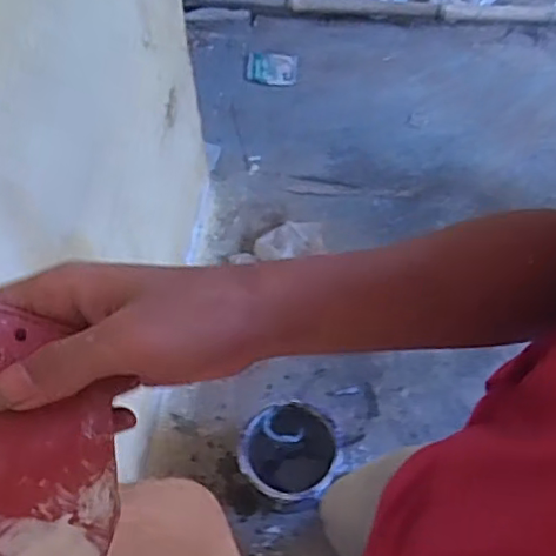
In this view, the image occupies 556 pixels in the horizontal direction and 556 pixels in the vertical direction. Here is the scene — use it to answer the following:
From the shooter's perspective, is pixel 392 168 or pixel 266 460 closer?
pixel 266 460

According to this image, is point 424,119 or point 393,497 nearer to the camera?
point 393,497

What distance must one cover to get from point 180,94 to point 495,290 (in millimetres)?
1095

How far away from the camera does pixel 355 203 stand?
5.751 feet

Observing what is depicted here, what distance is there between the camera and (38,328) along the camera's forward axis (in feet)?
0.99

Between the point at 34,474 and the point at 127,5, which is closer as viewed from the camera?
the point at 34,474

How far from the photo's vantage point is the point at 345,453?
145.8 cm

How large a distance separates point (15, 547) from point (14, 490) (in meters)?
0.02

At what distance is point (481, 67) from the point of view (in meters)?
1.97

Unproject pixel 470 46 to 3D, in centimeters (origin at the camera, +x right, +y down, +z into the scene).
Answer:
(50.5, -59.6, 199.7)

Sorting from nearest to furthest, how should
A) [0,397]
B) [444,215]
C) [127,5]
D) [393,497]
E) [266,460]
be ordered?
[0,397] < [393,497] < [127,5] < [266,460] < [444,215]

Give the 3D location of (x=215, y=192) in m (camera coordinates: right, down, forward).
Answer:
(-0.155, -0.203, 1.790)

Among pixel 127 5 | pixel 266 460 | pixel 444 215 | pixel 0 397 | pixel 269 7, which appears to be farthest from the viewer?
pixel 269 7

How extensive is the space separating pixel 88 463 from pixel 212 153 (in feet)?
5.28

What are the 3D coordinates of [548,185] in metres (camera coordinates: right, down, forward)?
(0.649, -0.213, 1.781)

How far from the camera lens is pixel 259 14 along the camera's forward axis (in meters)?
2.04

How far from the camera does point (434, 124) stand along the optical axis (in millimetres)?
1900

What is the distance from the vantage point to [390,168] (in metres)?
1.82

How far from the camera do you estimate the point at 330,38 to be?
6.729ft

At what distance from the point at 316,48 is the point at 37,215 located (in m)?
1.41

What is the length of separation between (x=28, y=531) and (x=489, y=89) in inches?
73.70

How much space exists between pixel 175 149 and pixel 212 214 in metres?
0.44

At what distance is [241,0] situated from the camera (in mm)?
2027
